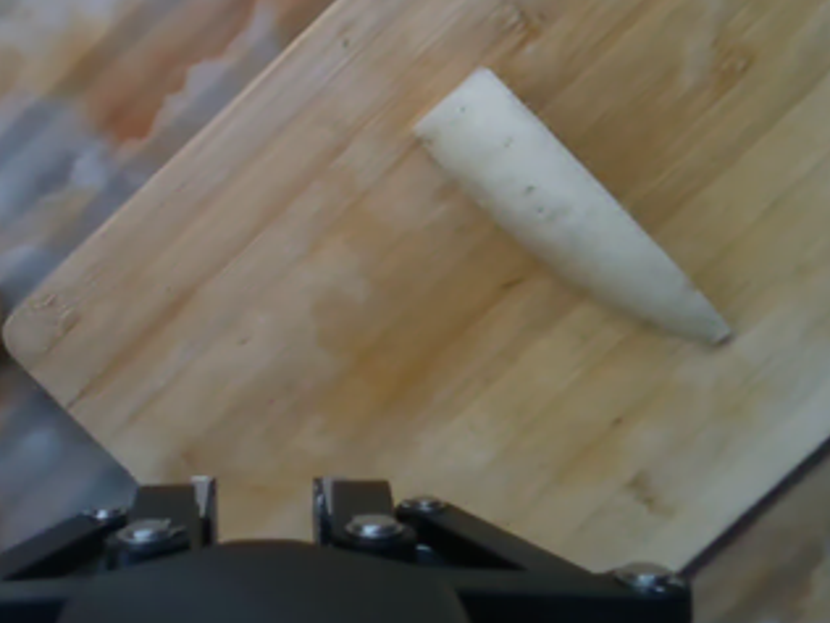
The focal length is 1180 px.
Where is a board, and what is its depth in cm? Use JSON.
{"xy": [303, 327], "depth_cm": 43.2}
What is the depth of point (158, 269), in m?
0.431
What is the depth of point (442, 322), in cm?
43.1
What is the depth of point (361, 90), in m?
0.425
